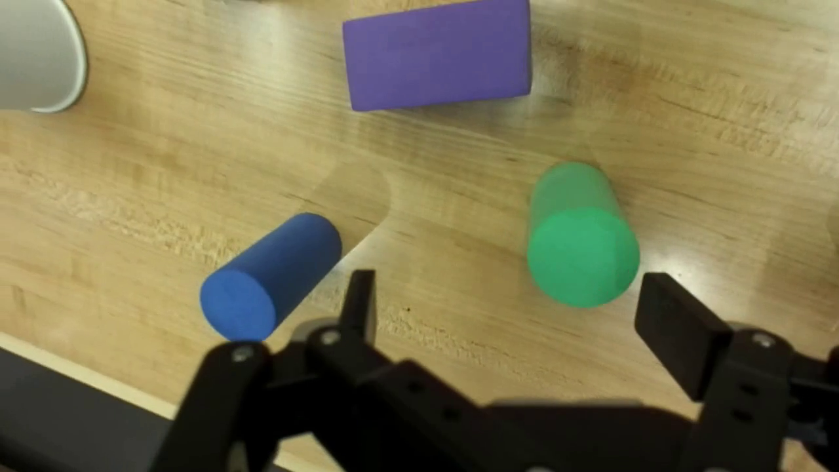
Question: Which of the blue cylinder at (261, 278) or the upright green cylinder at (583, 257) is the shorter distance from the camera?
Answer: The closer one is the upright green cylinder.

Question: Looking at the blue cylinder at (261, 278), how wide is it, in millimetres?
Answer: My estimate is 36 mm.

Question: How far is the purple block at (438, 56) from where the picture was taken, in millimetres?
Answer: Estimated at 193 mm.

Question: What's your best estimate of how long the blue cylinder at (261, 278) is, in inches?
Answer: It's 3.3 in long.

